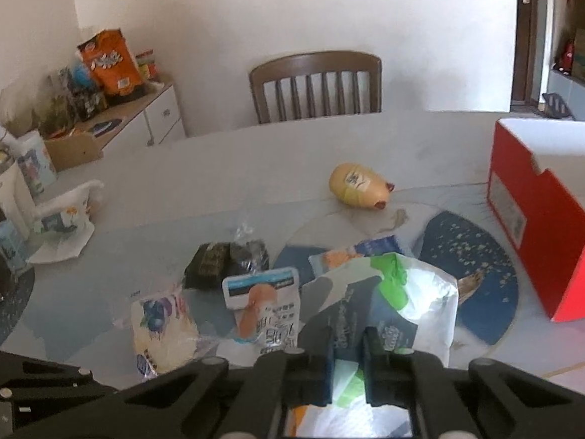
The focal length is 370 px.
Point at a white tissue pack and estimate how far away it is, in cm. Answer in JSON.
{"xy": [397, 300], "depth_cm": 15.5}
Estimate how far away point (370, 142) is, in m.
0.598
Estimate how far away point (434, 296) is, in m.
0.162
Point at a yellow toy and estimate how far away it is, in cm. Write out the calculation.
Position in the image: (357, 185)
Edge pixels: (330, 175), (389, 199)
Size in pixels = √((389 − 330)² + (199 − 175)²) = 64 px
Physical size ≈ 7.6 cm
Distance from the camera = focal length × physical size / size in pixels = 370 × 7.6 / 64 = 43.9 cm
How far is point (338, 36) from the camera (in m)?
1.155
